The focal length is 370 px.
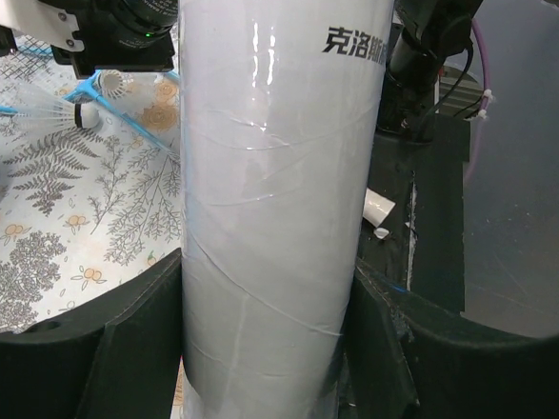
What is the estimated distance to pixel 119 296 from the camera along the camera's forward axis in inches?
3.68

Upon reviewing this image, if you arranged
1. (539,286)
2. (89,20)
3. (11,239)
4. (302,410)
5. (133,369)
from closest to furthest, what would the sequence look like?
(133,369) → (302,410) → (89,20) → (11,239) → (539,286)

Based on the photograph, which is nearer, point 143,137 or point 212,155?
point 212,155

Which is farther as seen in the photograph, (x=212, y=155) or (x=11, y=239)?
(x=11, y=239)

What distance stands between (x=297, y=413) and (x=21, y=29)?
293 mm

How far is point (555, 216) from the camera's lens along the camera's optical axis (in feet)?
1.365

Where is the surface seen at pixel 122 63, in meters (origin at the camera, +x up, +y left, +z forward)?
(0.122, 0.132, 0.307)

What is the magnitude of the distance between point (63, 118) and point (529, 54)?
62.7cm

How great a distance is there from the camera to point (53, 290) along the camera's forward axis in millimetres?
334

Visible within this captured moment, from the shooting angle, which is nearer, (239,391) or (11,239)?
(239,391)

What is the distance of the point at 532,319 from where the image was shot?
0.361 m

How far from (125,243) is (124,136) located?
131 millimetres

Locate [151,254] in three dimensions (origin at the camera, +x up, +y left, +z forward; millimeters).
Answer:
(-44, 124, 357)

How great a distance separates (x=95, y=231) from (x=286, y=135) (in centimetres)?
33.5

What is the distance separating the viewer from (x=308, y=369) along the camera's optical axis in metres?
0.103

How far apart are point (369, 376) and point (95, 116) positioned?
411mm

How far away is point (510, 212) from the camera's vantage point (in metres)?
0.414

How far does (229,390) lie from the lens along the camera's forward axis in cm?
10.4

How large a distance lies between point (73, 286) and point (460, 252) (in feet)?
1.245

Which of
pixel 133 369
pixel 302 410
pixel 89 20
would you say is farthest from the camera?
pixel 89 20

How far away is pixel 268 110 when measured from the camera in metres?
0.085

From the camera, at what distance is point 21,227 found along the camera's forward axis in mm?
359

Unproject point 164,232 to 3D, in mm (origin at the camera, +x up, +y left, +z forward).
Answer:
(-23, 115, 369)
